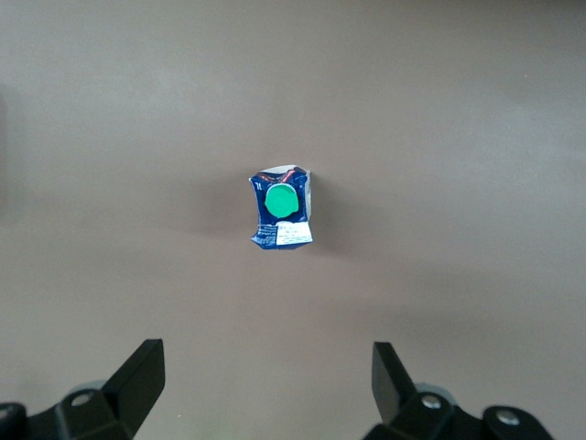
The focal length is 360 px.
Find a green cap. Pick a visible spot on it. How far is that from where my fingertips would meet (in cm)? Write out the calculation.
Where the fingertips would meet: at (271, 350), depth ≈ 16.4 cm
Green cap: at (281, 202), depth ≈ 35.2 cm
Forward = object depth - fingertip depth = 35.2 - 16.4 = 18.8 cm
Right of the fingertips ≈ -0.3 cm
Down from the fingertips ≈ -7.9 cm
Total distance = √(forward² + right² + down²) = √(18.8² + (-0.3)² + (-7.9)²) = 20.4 cm
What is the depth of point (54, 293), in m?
0.59
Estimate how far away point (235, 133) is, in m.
0.54
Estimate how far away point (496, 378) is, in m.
0.60
